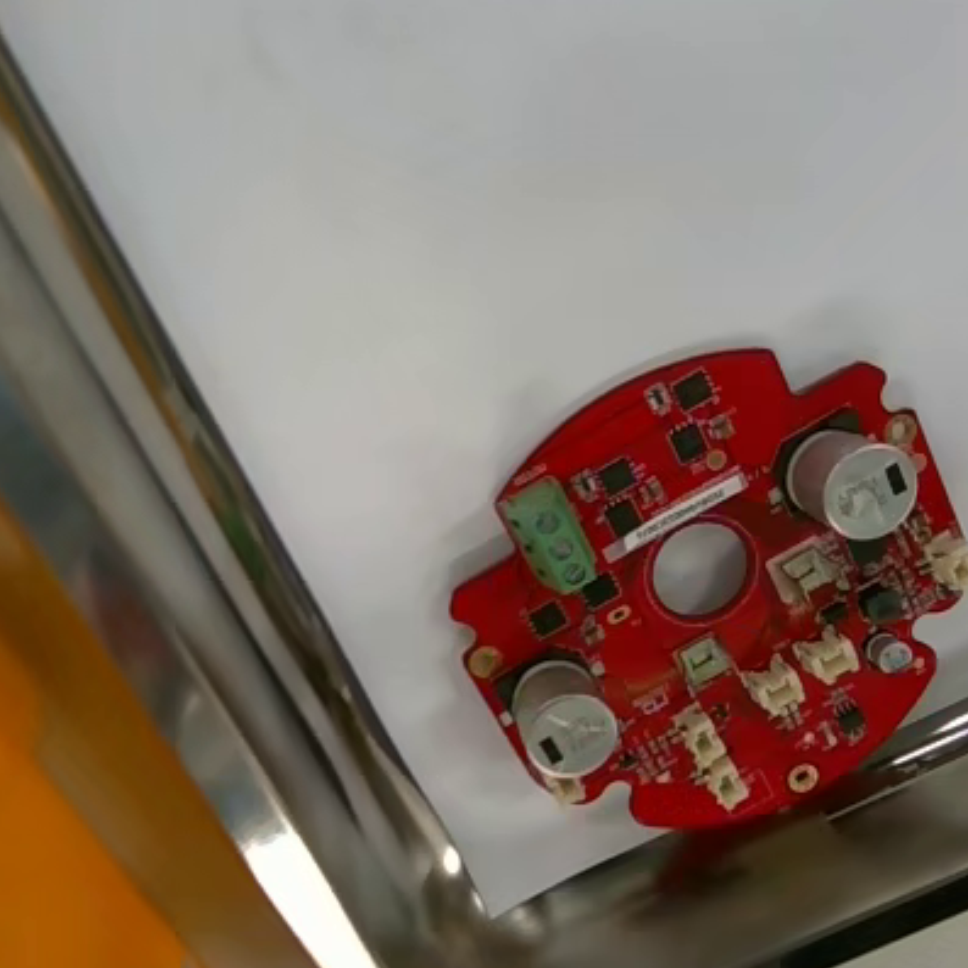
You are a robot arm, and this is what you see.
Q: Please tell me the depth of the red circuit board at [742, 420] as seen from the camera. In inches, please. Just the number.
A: 6.5
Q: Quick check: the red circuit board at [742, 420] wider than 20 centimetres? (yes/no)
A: No.
